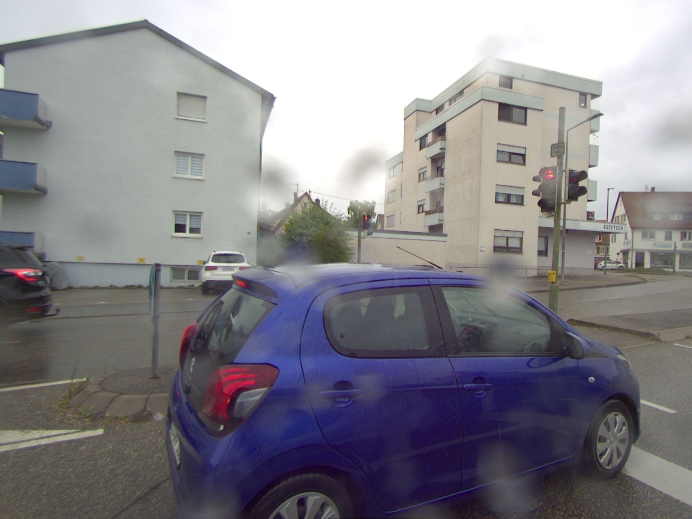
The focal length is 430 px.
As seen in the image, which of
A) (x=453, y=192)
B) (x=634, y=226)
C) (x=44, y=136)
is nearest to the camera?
(x=44, y=136)

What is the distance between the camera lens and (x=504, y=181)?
29330 mm

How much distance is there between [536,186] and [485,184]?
2244 centimetres

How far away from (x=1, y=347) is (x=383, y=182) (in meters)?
47.3

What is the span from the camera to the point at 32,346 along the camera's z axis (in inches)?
292

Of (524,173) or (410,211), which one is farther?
(410,211)

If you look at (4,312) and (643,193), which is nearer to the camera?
(4,312)

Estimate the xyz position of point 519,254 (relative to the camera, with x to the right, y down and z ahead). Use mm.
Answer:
(12408, -345, 29680)

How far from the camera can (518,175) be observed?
97.0 feet

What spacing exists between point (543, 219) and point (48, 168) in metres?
29.4

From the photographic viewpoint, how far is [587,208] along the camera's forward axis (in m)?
33.9

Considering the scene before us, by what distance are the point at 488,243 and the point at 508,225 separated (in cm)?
206

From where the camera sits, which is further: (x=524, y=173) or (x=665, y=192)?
(x=665, y=192)

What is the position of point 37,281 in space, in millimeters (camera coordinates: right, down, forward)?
(-5292, 366, 7697)

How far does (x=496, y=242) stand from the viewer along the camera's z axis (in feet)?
96.2

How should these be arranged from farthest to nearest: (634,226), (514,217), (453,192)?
(634,226) → (453,192) → (514,217)

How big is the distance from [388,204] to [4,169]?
123 ft

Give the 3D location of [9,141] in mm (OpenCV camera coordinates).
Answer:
(-13693, -4633, 18395)

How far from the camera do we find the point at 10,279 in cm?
746

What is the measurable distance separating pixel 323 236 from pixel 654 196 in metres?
73.3

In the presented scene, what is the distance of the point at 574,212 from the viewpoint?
33.2m

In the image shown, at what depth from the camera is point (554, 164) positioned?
302 inches

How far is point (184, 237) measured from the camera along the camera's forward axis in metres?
20.2
